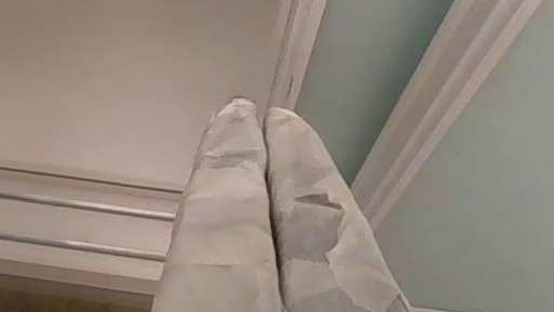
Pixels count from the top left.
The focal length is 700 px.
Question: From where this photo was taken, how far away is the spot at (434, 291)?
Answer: 0.624m

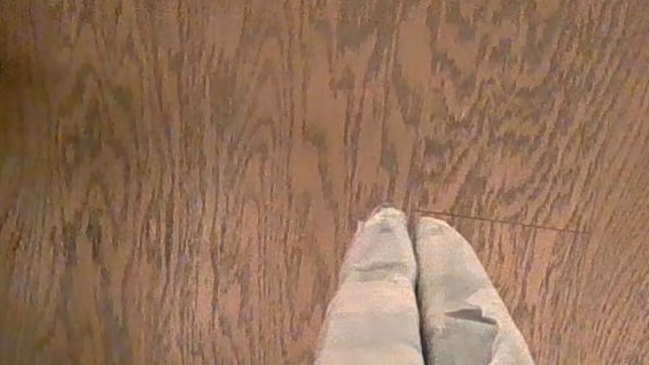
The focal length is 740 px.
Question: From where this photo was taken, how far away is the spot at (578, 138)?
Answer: 0.568m

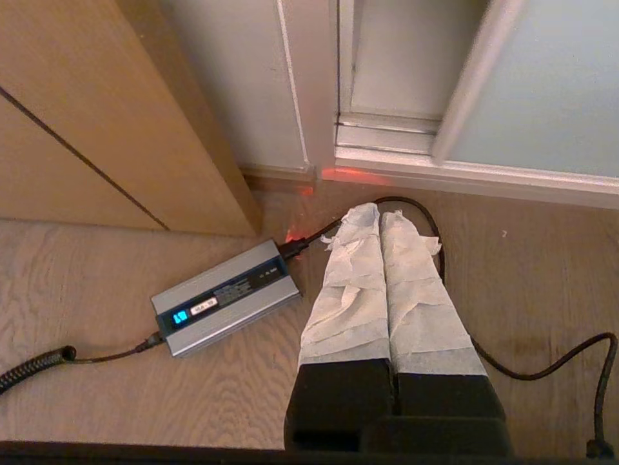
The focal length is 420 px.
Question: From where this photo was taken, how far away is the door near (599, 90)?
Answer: 0.532m

